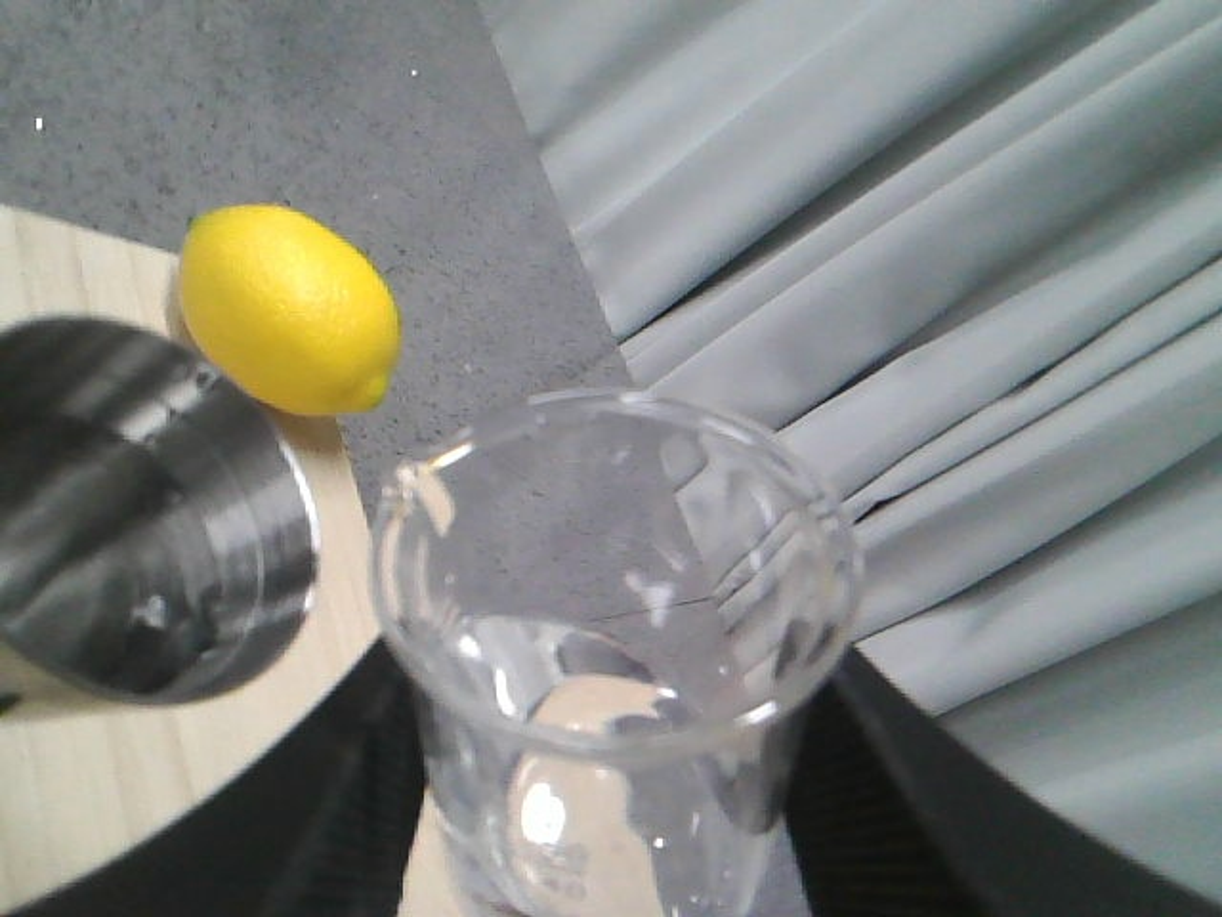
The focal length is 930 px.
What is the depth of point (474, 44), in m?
0.762
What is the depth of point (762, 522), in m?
0.109
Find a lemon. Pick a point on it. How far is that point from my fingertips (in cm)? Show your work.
Where the fingertips would meet: at (623, 692), depth ≈ 11.7 cm
Lemon: at (291, 310), depth ≈ 32.0 cm
Forward = object depth - fingertip depth = 32.0 - 11.7 = 20.3 cm
Right of the fingertips ≈ -11.2 cm
Down from the fingertips ≈ -7.5 cm
Distance = √(forward² + right² + down²) = √(20.3² + (-11.2)² + (-7.5)²) = 24.4 cm
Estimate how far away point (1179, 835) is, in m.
0.501
